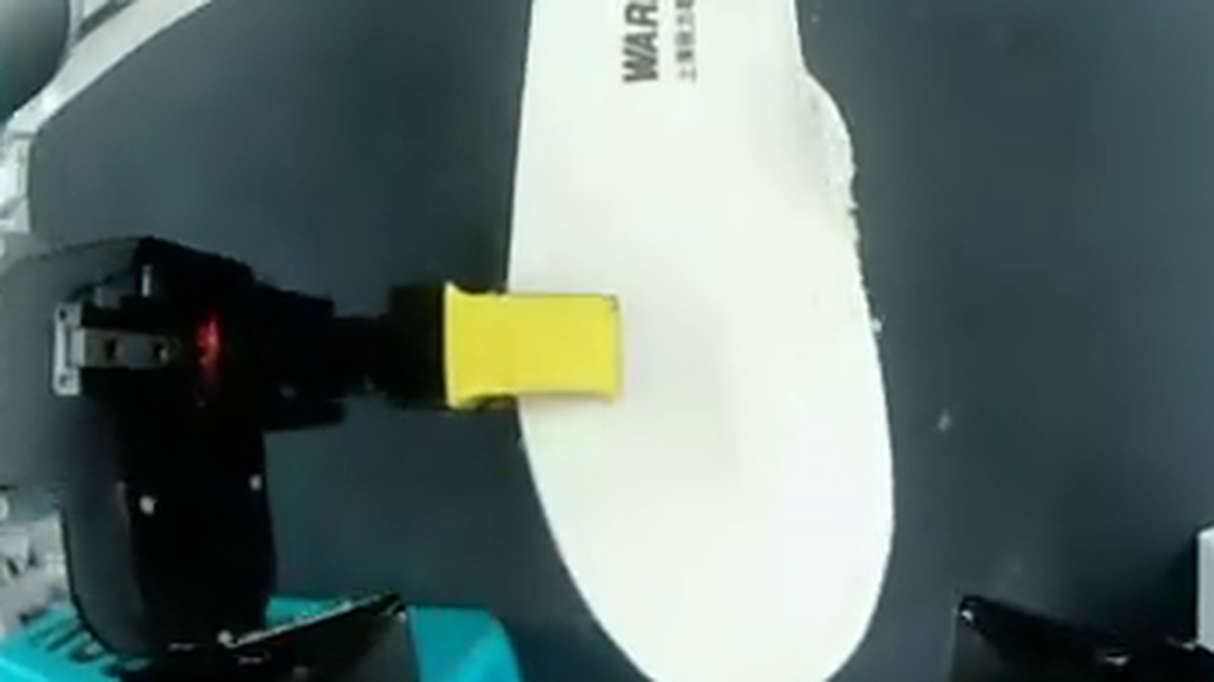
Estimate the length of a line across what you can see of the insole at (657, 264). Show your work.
True size ≈ 8.2 cm
Endpoints: (508, 284), (859, 238)
Apparent size = sqrt((859 - 508)^2 + (284 - 238)^2) = 354 px
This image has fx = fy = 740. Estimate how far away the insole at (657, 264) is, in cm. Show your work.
Depth = focal length * true size / apparent size = 740 * 8.2 / 354 = 17.1 cm
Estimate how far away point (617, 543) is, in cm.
16.5
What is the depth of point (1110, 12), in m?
0.27
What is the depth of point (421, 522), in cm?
38.3
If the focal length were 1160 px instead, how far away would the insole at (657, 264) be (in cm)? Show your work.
Depth = focal length * true size / apparent size = 1160 * 8.2 / 354 = 26.9 cm
